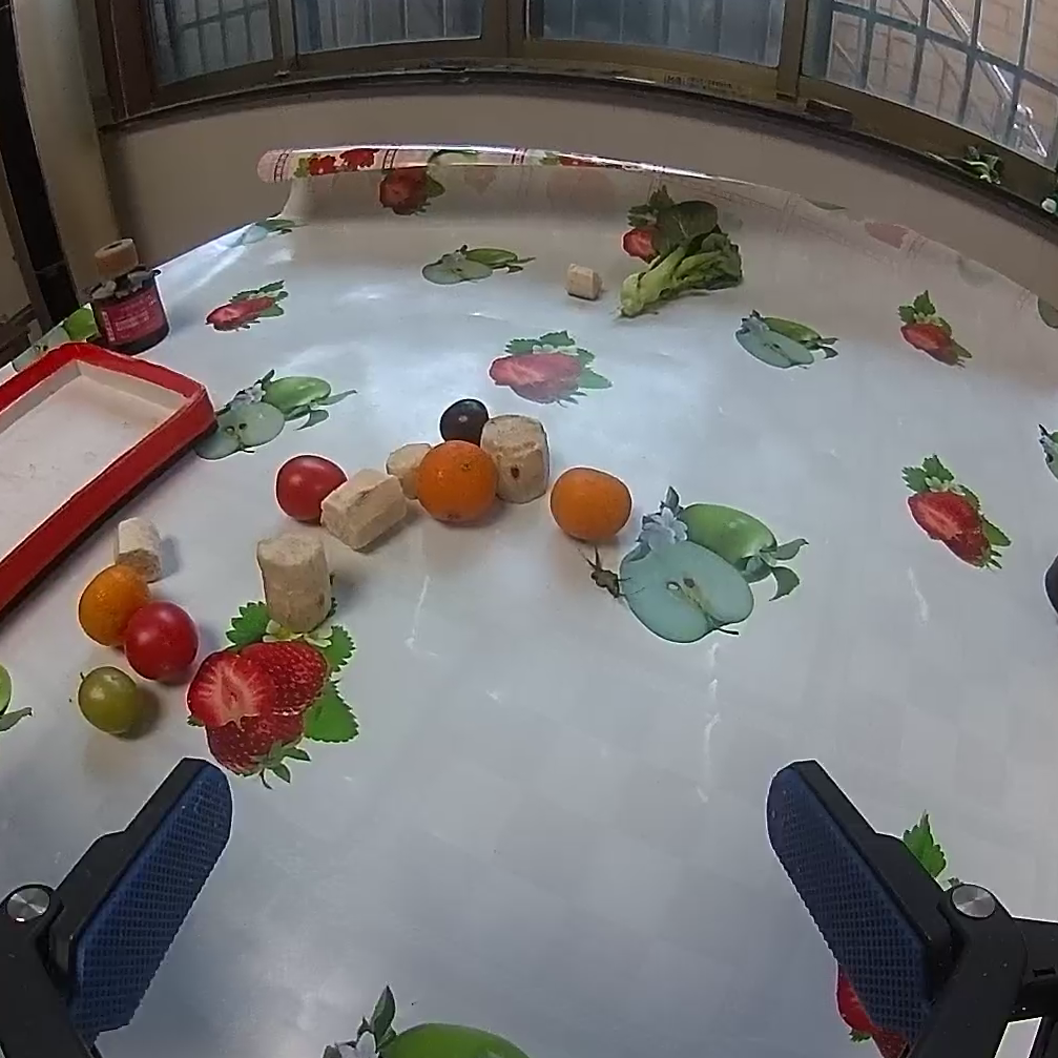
If the red tomato at (161, 640) and the orange at (586, 502) swapped places, on which side of the red tomato at (161, 640) would the orange at (586, 502) then be in the image, right or left? Return JSON.
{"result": "left"}
Would the red tomato at (161, 640) be on the left or right hand side of a person looking over the camera's shoulder? Return JSON.
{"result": "left"}
